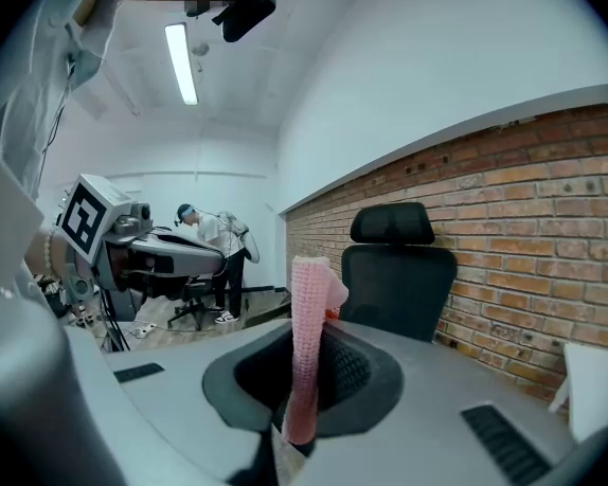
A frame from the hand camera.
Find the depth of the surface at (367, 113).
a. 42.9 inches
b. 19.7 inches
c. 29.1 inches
c
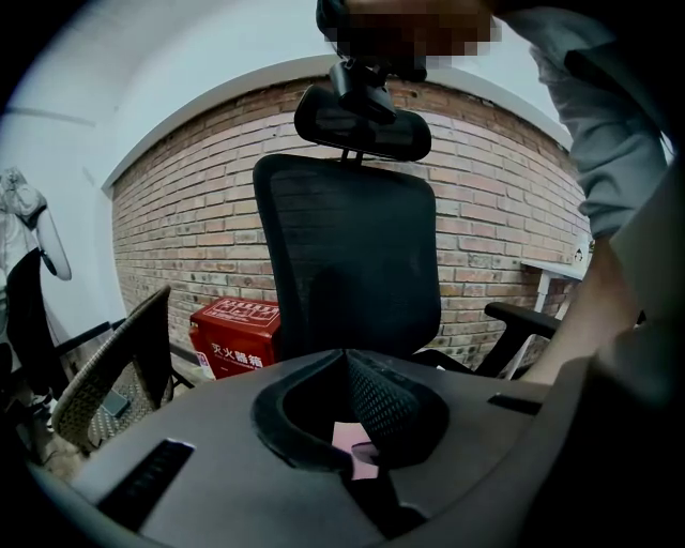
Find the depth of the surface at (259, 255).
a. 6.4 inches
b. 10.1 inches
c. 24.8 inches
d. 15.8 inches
c
